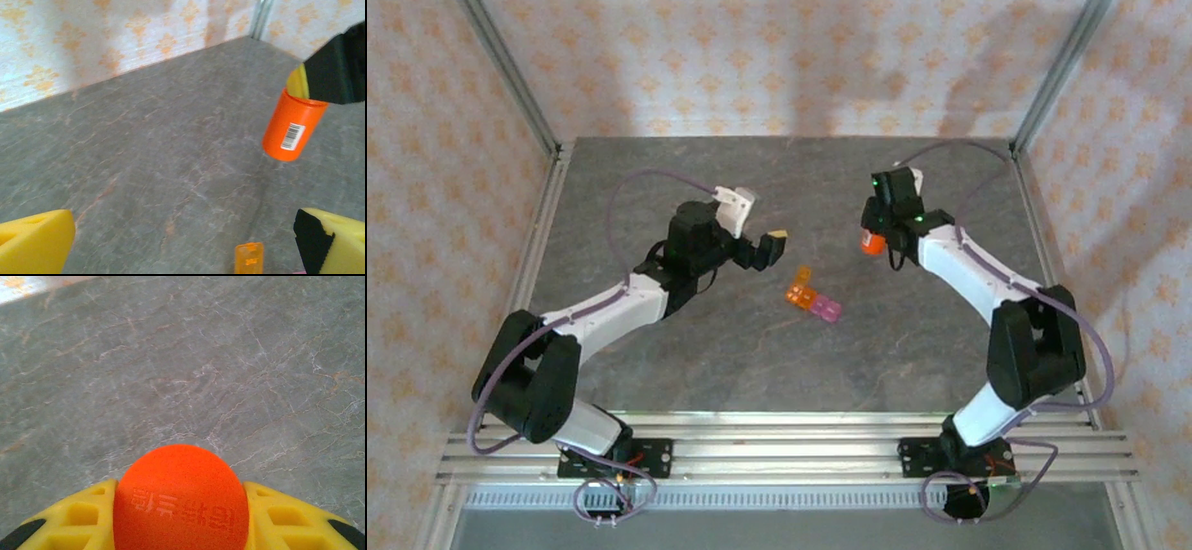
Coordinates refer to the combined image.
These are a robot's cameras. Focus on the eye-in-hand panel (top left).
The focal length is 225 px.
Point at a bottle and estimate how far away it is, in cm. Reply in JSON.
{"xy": [294, 128], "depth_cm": 26.4}
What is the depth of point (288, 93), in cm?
25.4
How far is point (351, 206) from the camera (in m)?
0.314
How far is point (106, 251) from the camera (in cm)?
25.4
